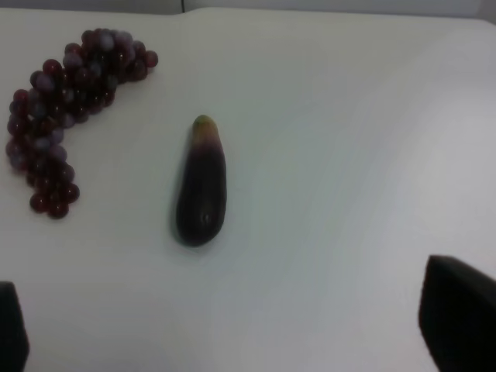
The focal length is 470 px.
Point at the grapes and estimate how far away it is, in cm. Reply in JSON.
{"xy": [66, 108], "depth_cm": 47.9}
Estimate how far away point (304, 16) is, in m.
0.629
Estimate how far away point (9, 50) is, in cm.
57.1
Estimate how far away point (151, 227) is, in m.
0.436
